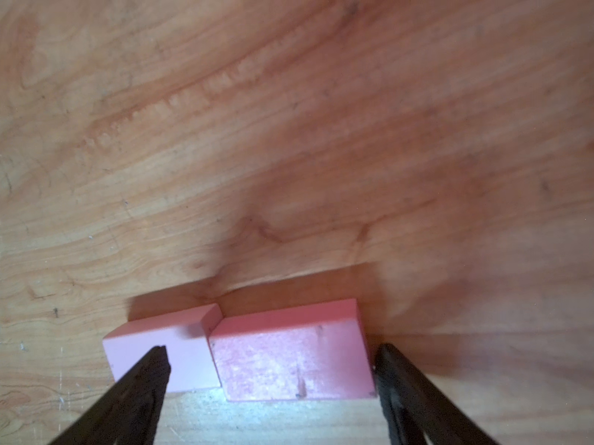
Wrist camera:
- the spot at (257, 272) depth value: 10.9cm
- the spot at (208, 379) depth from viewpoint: 10.2cm
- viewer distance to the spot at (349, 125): 9.4cm
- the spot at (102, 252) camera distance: 12.6cm
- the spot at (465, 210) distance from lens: 9.1cm
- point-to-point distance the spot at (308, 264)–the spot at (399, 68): 7.4cm
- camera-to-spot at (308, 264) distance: 10.5cm
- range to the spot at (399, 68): 8.8cm
